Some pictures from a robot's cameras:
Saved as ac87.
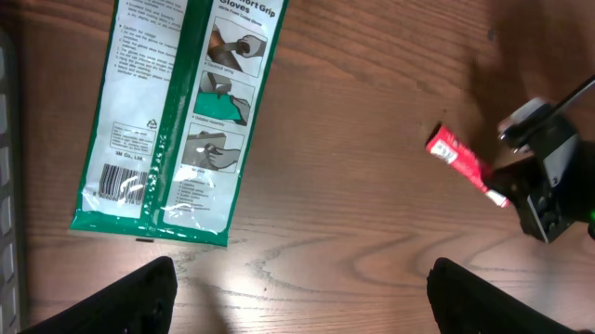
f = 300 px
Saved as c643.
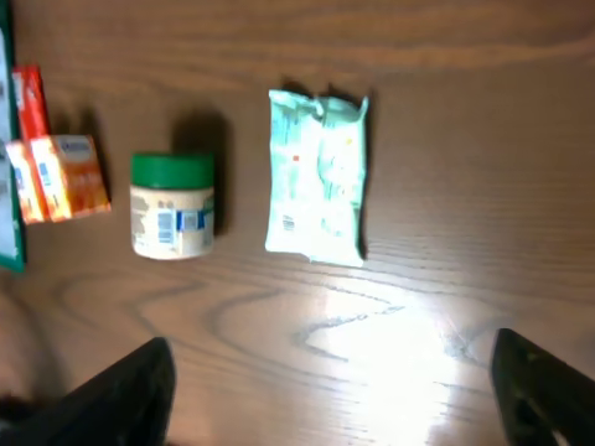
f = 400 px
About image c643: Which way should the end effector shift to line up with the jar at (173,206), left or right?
left
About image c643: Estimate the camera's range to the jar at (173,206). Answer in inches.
12.2 inches
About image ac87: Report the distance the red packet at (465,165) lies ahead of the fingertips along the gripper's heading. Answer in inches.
10.8 inches
